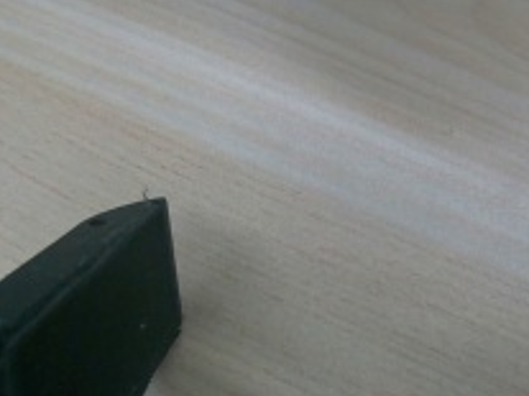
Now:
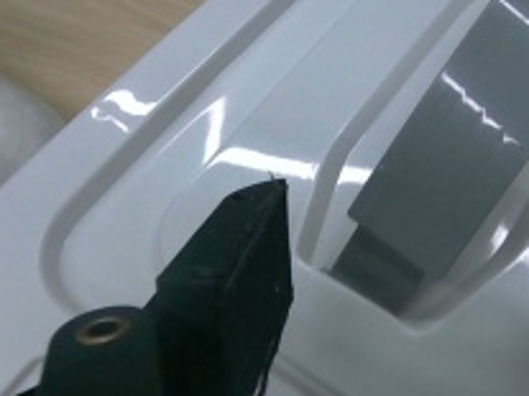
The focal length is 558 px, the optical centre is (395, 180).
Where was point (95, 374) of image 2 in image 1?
on the gripper
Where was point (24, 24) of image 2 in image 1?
out of view
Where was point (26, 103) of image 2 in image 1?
out of view
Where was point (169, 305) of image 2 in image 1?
on the gripper
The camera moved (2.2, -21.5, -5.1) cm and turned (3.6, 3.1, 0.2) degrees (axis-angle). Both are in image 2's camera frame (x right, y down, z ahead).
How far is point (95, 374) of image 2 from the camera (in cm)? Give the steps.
In image 1: it moves with the camera, so can't triangulate
Depth ≈ 5.6 cm
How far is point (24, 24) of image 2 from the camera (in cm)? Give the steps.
In image 1: out of view, so can't triangulate
Depth ≈ 33.1 cm
